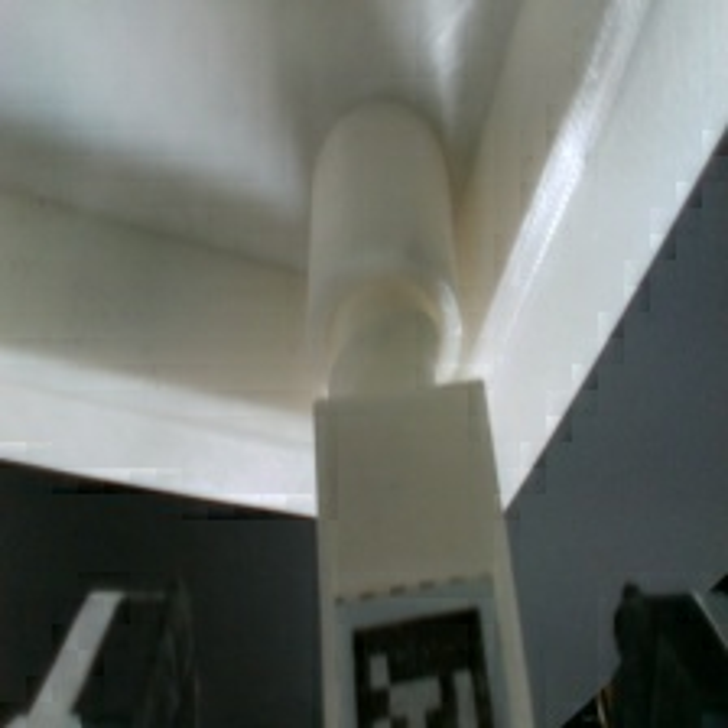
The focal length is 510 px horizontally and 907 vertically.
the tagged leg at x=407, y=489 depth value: 85 millimetres
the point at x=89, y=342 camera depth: 113 millimetres
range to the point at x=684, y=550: 225 millimetres
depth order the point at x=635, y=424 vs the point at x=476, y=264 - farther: the point at x=635, y=424
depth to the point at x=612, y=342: 156 millimetres
